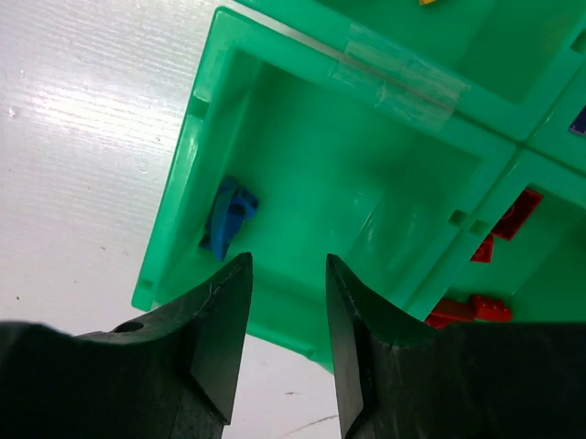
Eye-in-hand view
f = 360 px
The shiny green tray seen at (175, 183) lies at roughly 6 in from the camera.
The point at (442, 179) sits 6 in from the camera.
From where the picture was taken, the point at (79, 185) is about 9 in away.
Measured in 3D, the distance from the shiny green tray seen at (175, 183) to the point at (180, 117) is 3 in.
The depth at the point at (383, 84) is 5 in.
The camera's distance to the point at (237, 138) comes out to 8 in.
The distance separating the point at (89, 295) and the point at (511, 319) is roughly 12 in.
